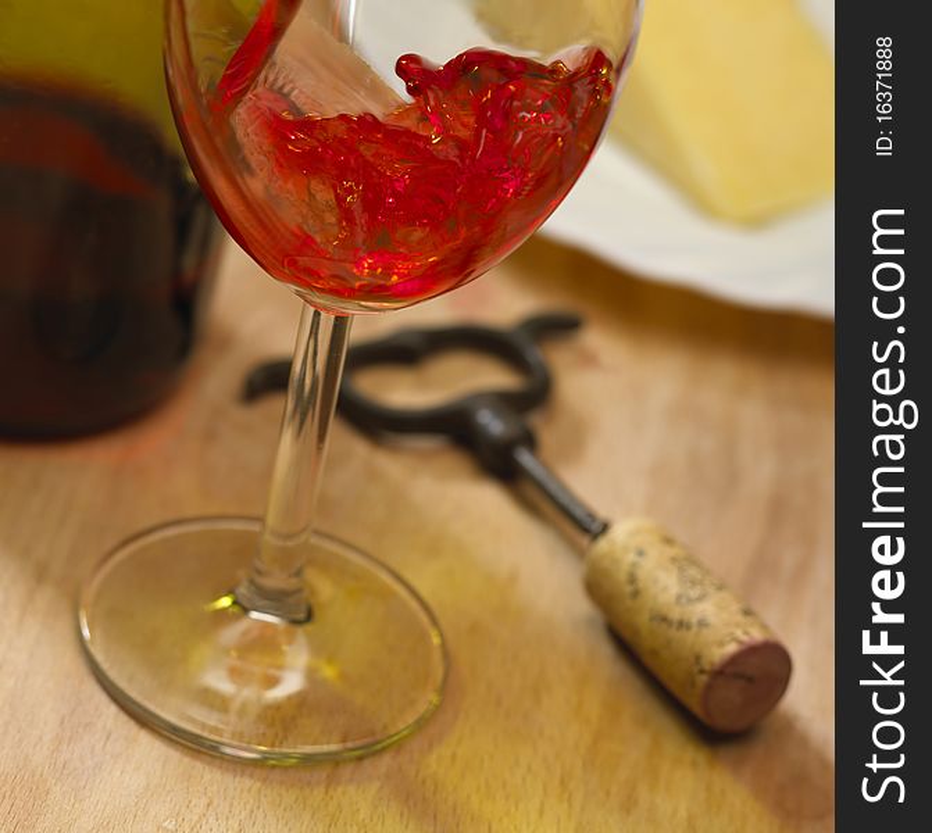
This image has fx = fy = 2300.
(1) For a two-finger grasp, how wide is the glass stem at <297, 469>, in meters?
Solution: About 0.008 m.
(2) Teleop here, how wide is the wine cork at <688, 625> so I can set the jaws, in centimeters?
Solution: About 2.0 cm.
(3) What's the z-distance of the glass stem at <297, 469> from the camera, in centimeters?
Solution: About 39.8 cm.
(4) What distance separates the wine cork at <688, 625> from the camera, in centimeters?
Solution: About 40.8 cm.
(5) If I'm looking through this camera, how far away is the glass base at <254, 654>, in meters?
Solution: About 0.405 m.
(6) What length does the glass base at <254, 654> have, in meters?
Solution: About 0.065 m.
